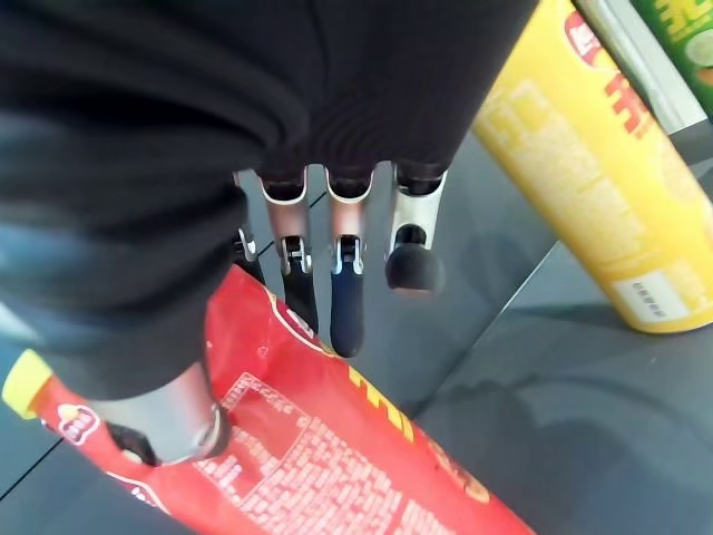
Query: depth from camera for point [149, 446]
Result: Approx. 3.1 in
Query: From where this photo was taken, how far away is point [90, 212]?
Result: Approx. 1.8 in
Query: Please identify which of point [577, 502] and point [456, 293] is nearest the camera.
Result: Point [577, 502]
Query: How far is point [567, 91] from where the picture was taken?
Result: Approx. 6.6 in
Query: Which of the two, point [597, 136] or point [359, 490], is further from the camera?
Result: Point [597, 136]
